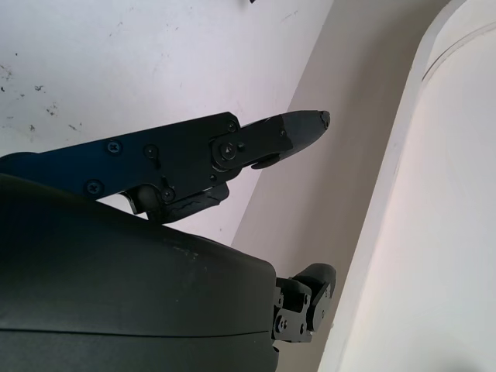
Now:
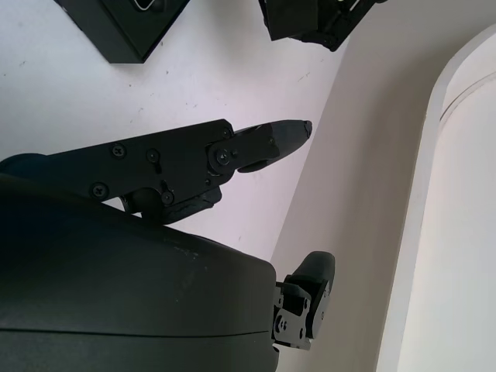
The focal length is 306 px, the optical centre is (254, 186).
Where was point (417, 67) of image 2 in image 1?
[410, 14]
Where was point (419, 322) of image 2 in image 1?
[383, 262]
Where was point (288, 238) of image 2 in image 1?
[268, 181]
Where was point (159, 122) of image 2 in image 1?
[136, 43]
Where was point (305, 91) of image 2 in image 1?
[293, 32]
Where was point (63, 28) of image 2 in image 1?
out of view
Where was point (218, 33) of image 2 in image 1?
out of view
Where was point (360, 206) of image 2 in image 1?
[340, 154]
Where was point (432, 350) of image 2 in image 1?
[391, 286]
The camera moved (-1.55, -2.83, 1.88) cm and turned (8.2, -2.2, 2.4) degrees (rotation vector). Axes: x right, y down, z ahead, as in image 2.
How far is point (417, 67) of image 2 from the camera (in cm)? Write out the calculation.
Same point in image 1: (410, 14)
Lens distortion: small
Corrected for the turn = (410, 14) rotated by (-8.2, 2.2, -2.4) degrees = (408, 59)
Disparity in x = 408 - 417 = -9 px, too small to triangulate
Depth by eye ~ 80.2 cm
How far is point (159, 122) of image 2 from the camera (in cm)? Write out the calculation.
Same point in image 1: (136, 43)
Lens distortion: small
Corrected for the turn = (136, 43) rotated by (-8.2, 2.2, -2.4) degrees = (150, 99)
Disparity in y = 99 - 122 = -23 px
Pixels from centre = 99 - 186 = -87 px
Depth = (focal length * move down - pixels from centre * move ahead) / disparity = (306 * (-2.83) - (-87) * 1.88) / (-23) = (-865.98 - (-163.56)) / (-23) = -702.42 / (-23) = 30.5 cm
